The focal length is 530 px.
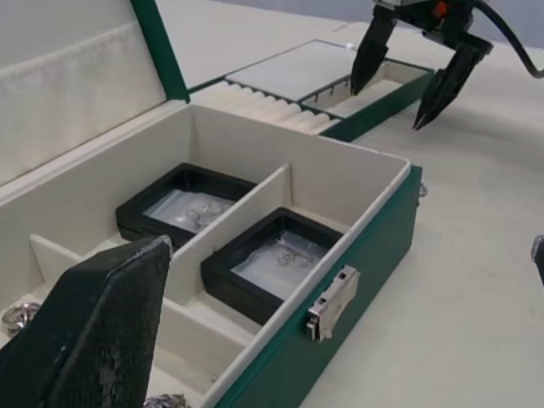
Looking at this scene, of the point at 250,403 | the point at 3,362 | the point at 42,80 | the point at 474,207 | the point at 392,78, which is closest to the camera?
the point at 3,362

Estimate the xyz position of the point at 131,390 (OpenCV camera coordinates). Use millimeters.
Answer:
(-21, 28, 81)

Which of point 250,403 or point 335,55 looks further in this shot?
point 335,55

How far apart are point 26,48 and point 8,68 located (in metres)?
0.015

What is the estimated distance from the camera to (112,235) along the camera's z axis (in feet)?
1.059

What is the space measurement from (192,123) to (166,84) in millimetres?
34

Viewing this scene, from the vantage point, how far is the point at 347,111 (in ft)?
1.547

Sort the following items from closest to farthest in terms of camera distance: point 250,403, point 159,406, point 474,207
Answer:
1. point 250,403
2. point 159,406
3. point 474,207

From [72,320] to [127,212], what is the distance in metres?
0.258

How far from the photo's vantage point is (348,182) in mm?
309

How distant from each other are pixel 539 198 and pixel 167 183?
0.257 metres

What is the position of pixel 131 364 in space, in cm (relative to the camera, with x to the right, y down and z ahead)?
(-2.1, 2.5, 8.2)

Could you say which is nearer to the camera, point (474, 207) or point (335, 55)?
point (474, 207)

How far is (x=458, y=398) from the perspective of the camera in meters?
0.235

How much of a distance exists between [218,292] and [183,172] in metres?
0.108

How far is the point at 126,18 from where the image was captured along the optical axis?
1.110 feet

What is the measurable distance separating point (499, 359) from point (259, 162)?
0.599 ft

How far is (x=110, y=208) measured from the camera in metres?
0.316

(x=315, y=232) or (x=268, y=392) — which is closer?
(x=268, y=392)

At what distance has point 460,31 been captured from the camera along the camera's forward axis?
379 mm

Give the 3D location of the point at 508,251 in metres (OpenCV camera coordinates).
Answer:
(0.146, 0.029, 0.314)

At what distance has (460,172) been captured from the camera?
0.393 metres

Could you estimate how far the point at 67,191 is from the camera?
28.9cm
